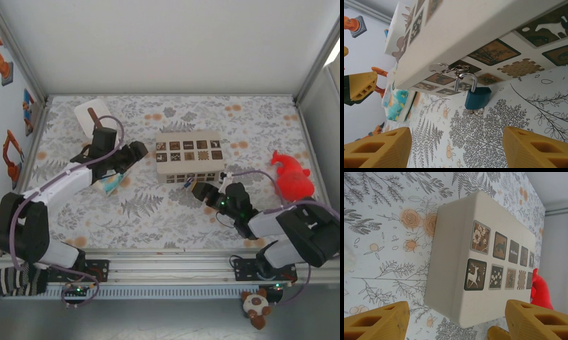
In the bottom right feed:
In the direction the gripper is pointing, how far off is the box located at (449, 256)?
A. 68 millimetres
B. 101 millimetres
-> B
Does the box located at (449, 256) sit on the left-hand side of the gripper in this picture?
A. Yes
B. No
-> A
